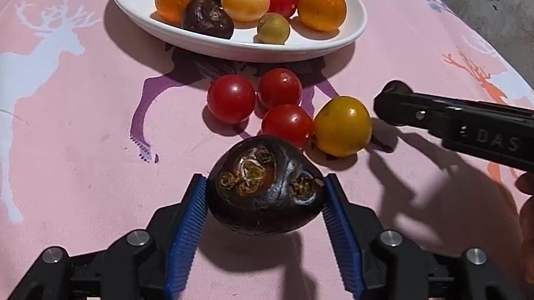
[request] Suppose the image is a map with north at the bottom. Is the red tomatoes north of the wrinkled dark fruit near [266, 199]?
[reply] no
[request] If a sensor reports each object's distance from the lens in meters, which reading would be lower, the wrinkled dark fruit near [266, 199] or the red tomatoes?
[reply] the wrinkled dark fruit
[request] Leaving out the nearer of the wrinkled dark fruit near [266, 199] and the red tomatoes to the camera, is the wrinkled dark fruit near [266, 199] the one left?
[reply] no
